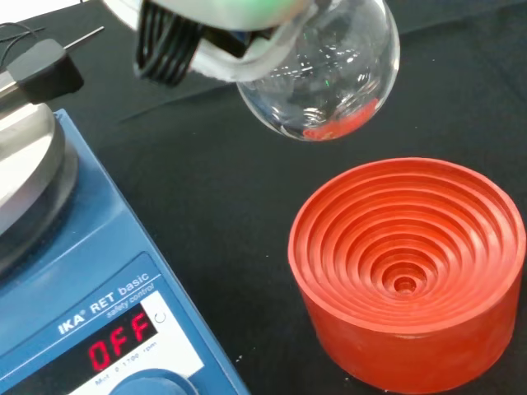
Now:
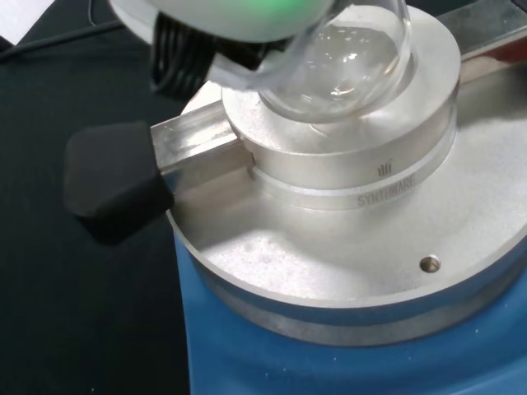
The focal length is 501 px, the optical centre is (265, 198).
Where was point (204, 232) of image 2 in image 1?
out of view
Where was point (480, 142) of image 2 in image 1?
[1, 161]
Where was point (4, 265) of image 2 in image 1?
out of view
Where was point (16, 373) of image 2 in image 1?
out of view
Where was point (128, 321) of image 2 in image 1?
out of view
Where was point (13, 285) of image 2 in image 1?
out of view
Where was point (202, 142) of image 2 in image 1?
out of view
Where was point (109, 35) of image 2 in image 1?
out of view
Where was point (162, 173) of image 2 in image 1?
out of view
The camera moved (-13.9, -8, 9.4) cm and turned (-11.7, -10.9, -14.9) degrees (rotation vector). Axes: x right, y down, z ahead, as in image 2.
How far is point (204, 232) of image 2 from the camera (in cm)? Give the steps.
In image 1: out of view, so can't triangulate
Estimated depth ~ 17.1 cm
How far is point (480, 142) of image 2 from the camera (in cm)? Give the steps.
In image 1: (1, 161)
Lens distortion: small
Corrected for the turn = (1, 161) rotated by (11.7, 10.9, 14.9) degrees = (133, 9)
Disparity in x = 133 - 480 = -347 px
Pixels from centre = 133 - 265 = -132 px
Depth = (focal length * move right - pixels from centre * move ahead) / disparity = (501 * (-13.9) - (-132) * 9.4) / (-347) = (-6963.9 - (-1240.8)) / (-347) = -5723.1 / (-347) = 16.5 cm
